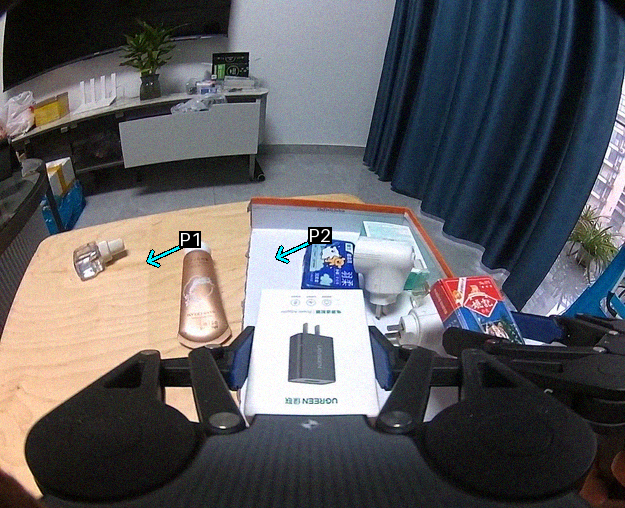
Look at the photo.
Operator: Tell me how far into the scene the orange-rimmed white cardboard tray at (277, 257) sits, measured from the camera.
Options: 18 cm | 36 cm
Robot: 36 cm
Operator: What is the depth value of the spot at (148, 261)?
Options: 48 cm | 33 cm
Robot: 33 cm
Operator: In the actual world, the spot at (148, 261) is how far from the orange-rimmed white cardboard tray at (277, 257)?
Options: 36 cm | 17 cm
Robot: 17 cm
